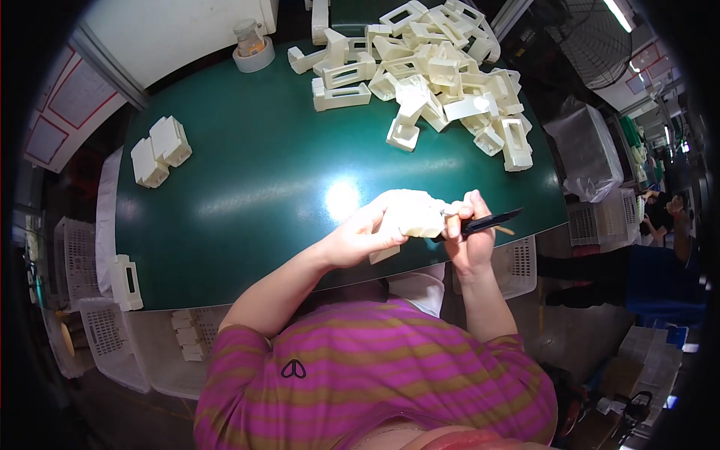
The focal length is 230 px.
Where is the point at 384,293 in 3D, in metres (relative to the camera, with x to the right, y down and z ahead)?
(0.042, 0.123, 0.438)

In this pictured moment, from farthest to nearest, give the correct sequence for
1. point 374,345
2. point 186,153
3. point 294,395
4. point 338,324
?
point 186,153 → point 338,324 → point 374,345 → point 294,395

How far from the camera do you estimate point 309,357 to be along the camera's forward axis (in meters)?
0.218

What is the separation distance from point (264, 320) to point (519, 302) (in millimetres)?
1639

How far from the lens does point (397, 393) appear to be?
185 mm

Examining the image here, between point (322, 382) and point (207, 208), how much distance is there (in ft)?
1.166

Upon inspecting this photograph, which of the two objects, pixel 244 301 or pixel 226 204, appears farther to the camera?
pixel 226 204

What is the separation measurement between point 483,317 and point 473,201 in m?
0.196

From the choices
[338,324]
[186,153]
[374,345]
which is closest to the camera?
[374,345]

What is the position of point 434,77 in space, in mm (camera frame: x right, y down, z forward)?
(136, -289, 350)

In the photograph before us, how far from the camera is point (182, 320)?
25.40 inches

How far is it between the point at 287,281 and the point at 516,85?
730 millimetres

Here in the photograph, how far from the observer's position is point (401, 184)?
1.312ft

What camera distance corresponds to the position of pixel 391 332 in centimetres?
26.7

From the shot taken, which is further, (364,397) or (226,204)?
(226,204)

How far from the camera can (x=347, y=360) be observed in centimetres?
22.2

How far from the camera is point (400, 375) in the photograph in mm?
204

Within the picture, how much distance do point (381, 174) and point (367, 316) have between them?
24.0 cm

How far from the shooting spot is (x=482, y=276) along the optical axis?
0.966 feet

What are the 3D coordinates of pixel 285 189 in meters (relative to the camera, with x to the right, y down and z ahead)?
(-0.134, -0.072, 0.379)

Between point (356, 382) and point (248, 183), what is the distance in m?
0.359

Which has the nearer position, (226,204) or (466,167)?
(226,204)

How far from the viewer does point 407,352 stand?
236 millimetres
